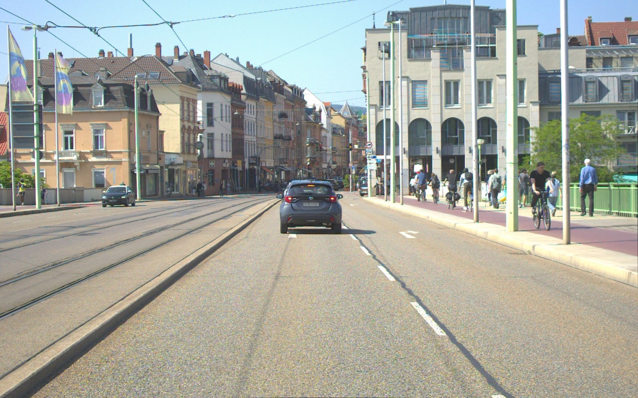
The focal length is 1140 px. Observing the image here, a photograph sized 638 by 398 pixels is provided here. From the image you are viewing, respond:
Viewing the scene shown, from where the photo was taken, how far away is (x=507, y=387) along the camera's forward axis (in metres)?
8.24

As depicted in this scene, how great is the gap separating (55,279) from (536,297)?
680 cm

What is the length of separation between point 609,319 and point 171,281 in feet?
20.4

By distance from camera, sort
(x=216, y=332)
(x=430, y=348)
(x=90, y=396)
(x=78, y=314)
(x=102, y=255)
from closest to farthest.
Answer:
1. (x=90, y=396)
2. (x=430, y=348)
3. (x=216, y=332)
4. (x=78, y=314)
5. (x=102, y=255)

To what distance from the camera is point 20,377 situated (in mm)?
8075

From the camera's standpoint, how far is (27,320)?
11495 mm

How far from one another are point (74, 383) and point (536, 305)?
6.97m

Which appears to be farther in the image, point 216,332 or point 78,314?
point 78,314

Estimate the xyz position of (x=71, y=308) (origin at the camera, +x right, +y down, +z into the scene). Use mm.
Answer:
(-2683, 1239, 12448)

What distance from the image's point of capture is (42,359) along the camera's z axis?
8.92 m

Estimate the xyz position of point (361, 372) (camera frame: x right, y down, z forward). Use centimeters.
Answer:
(35, 138, 889)

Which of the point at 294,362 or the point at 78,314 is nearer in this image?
the point at 294,362

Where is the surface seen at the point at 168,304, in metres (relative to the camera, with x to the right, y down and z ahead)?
(-1.76, 1.29, 13.50)

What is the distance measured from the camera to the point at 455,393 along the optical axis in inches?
315

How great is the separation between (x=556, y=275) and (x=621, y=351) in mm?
8085

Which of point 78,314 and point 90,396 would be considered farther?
point 78,314

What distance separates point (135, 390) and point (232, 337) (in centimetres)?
293

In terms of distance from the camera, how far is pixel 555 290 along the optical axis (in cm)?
1565

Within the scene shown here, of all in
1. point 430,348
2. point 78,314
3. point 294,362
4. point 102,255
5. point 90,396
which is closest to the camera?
point 90,396

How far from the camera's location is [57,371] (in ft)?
28.0

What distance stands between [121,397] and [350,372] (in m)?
1.88

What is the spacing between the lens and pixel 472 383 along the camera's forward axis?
27.6ft

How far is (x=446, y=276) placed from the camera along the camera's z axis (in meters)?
17.7
